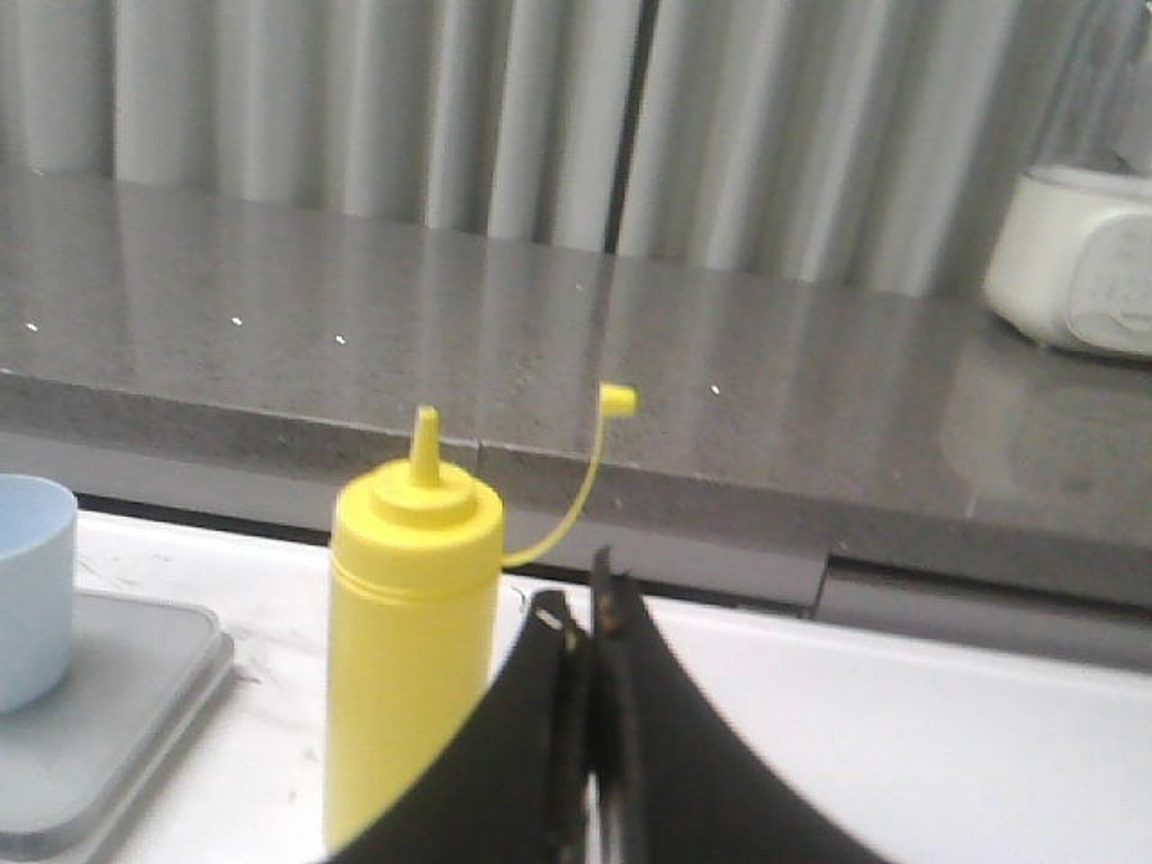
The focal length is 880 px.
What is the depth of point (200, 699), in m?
0.412
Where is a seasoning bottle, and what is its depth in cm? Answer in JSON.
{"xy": [407, 650], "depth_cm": 31.5}
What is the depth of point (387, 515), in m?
0.307
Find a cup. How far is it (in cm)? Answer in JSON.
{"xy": [31, 585], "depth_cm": 34.4}
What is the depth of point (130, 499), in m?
0.602
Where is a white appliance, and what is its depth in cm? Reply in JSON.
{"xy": [1075, 261], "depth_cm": 84.2}
